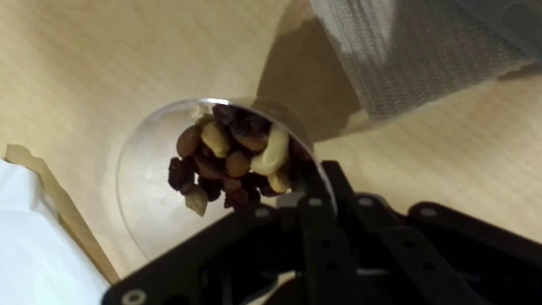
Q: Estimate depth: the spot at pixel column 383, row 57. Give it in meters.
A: Estimated at 0.210 meters.
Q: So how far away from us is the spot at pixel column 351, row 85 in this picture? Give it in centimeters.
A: I'd say 23.0 centimeters.
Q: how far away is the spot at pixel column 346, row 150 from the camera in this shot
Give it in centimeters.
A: That's 24.3 centimeters.
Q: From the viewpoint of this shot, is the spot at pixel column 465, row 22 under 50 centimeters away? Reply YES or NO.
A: YES
